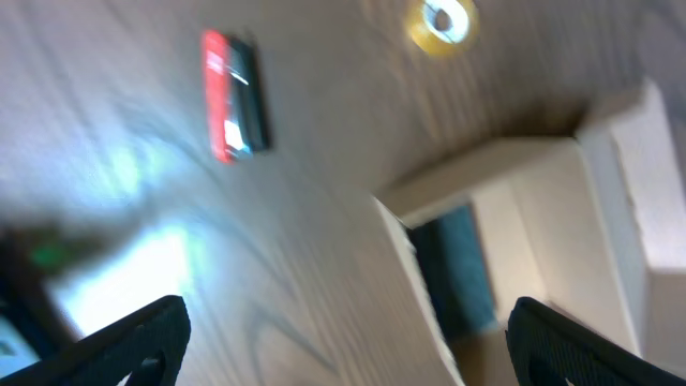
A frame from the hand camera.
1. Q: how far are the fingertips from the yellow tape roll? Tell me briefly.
Estimated at 286 millimetres.
